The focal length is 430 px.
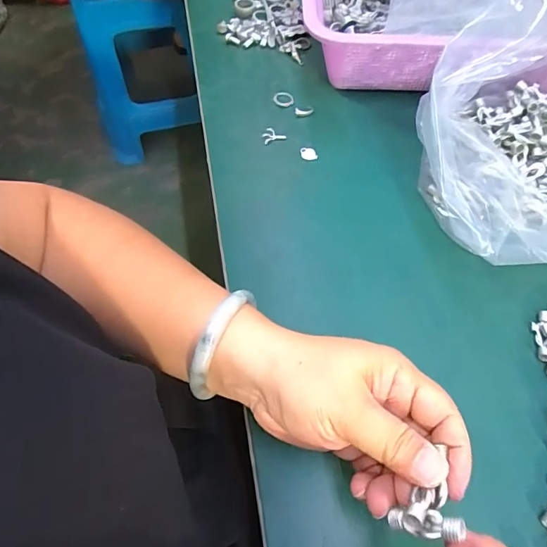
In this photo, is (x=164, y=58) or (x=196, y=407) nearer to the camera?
(x=196, y=407)

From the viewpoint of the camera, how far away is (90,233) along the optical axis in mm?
288

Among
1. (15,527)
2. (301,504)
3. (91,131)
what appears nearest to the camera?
(15,527)

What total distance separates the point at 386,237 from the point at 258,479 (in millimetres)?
207

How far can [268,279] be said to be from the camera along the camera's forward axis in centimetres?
34.8

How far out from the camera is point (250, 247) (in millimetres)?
360

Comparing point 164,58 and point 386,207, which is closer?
point 386,207

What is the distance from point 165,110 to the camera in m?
1.19

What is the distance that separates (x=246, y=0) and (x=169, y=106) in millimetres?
743

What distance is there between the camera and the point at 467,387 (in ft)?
1.00

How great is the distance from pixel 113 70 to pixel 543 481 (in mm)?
1213

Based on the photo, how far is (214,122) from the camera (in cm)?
41.2

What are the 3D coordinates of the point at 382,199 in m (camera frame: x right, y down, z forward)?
(0.100, -0.068, 0.373)

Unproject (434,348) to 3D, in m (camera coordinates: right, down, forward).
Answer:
(0.122, 0.055, 0.319)

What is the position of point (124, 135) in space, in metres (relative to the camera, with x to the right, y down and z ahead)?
(-0.437, -0.416, 1.277)

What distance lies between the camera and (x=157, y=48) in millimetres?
1382

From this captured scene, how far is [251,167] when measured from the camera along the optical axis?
1.301 ft

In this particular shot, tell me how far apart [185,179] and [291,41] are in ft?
3.00

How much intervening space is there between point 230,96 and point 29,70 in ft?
5.33

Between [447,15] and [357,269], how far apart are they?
0.994 ft

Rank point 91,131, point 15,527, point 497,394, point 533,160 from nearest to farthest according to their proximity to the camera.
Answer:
point 15,527 < point 497,394 < point 533,160 < point 91,131

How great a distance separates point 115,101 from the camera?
1188mm

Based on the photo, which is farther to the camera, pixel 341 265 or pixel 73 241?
pixel 341 265
